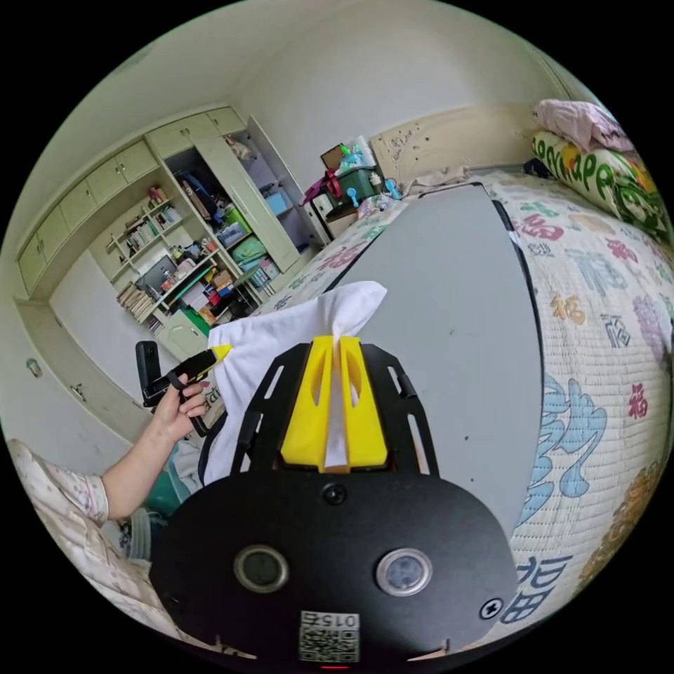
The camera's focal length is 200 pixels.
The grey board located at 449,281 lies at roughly 573 millimeters from the camera.
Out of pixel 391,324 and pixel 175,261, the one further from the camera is pixel 175,261.
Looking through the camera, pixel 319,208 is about 3067 millimeters away.
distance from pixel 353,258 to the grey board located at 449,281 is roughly 755 millimeters
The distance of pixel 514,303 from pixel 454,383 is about 293 millimeters.
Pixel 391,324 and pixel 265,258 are 4204 millimeters apart.
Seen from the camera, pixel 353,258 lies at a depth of 1192 millimeters.
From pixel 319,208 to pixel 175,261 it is 3013 millimeters.
